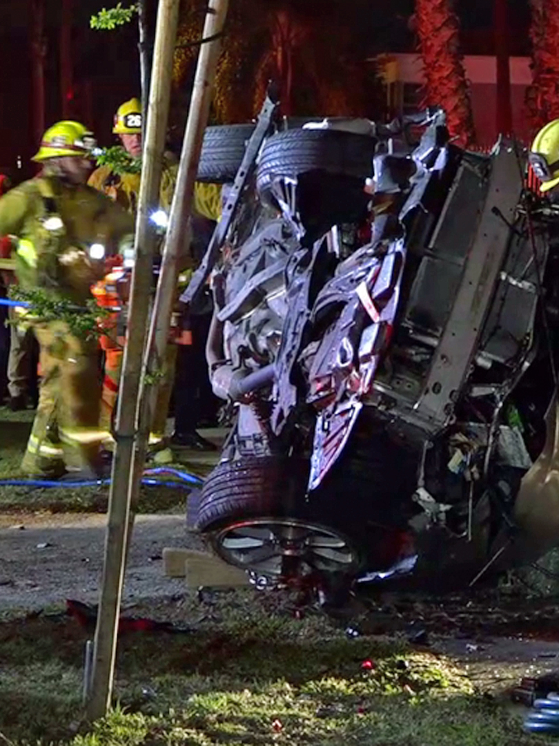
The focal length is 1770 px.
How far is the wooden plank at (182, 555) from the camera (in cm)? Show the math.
Opposite edges: (161, 557), (213, 557)
Physical size ≈ 22.7 cm
Apparent size = 213 - 161 = 52 px
Depth = focal length × physical size / apparent size = 1770 × 22.7 / 52 = 772.7 cm
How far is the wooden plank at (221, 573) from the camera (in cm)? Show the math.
Opposite edges: (184, 576), (248, 575)
Physical size ≈ 26.6 cm
Apparent size = √((248 - 184)² + (576 - 575)²) = 64 px
Depth = focal length × physical size / apparent size = 1770 × 26.6 / 64 = 735.7 cm
